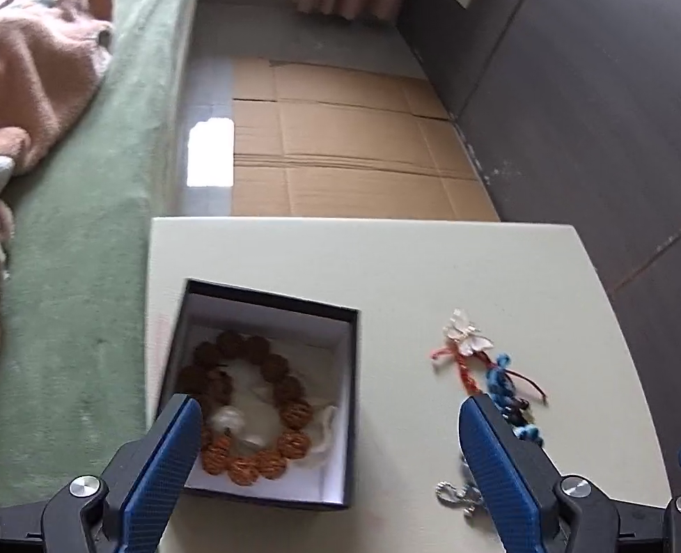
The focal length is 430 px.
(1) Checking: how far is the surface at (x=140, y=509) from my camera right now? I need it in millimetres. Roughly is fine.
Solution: 68 mm
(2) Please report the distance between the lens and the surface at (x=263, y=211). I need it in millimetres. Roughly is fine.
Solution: 909 mm
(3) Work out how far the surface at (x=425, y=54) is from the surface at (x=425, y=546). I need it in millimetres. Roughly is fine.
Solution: 1541 mm
